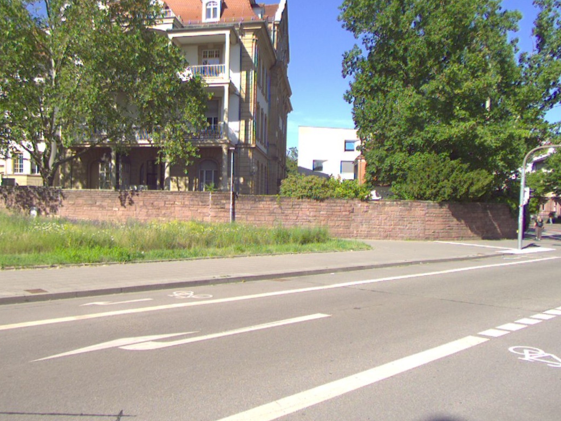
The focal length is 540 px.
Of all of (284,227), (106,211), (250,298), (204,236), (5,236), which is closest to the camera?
(250,298)

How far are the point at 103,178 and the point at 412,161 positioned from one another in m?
22.6

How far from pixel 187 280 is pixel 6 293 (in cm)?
404

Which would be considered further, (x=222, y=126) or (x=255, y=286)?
(x=222, y=126)

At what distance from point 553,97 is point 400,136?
8578 millimetres

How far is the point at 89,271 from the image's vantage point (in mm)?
11570

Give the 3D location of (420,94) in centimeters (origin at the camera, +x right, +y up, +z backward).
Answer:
(809, 666, -3427)

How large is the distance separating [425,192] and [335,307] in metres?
26.8

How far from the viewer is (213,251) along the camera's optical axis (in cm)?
1649

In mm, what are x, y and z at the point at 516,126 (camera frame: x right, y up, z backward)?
(12836, 4505, -33126)

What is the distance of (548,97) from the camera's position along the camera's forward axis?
117ft

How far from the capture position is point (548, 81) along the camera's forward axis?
34.9m

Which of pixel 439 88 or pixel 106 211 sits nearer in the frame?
pixel 106 211

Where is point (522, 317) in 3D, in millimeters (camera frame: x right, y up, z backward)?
(3689, -1601, -9225)

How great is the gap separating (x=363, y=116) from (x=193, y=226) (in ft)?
82.0

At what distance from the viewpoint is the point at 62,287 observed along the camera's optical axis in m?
9.44

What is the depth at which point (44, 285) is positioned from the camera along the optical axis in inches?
375

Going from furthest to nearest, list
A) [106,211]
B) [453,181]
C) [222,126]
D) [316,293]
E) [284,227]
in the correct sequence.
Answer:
[222,126] → [453,181] → [106,211] → [284,227] → [316,293]

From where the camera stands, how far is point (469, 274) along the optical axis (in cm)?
1577

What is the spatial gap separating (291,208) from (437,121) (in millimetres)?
13521

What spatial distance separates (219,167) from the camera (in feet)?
141

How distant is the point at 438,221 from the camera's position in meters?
34.6

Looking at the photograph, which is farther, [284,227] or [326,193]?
[326,193]
